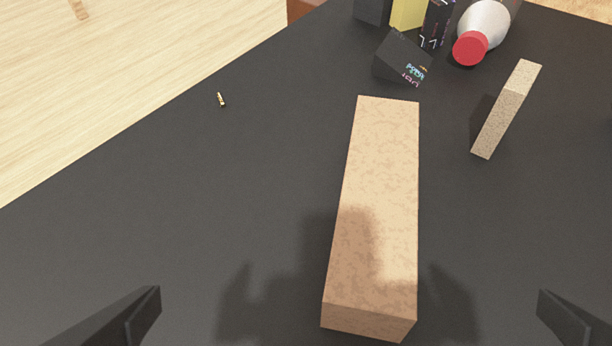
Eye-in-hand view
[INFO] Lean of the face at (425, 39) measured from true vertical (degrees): 1
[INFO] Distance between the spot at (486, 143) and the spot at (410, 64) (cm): 12
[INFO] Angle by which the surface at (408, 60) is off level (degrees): 26
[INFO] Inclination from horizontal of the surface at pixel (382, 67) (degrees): 90
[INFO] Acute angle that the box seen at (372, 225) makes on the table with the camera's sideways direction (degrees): 79
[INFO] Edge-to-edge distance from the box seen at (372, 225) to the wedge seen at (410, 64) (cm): 8
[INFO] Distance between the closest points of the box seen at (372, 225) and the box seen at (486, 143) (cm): 5
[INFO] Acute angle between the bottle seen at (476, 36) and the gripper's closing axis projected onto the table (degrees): 59
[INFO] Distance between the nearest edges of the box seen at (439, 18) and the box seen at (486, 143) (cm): 12
